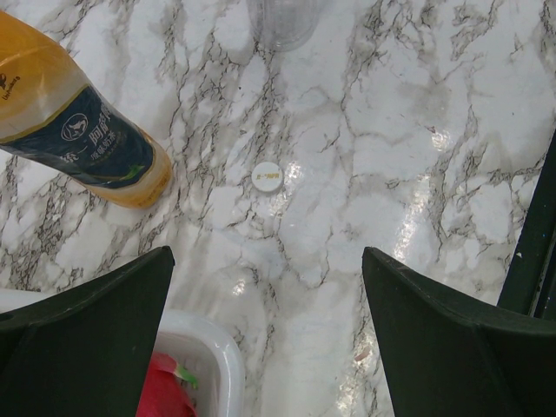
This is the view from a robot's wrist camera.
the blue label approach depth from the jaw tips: 8.3cm.
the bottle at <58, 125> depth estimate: 17.3cm.
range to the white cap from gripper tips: 16.9cm.
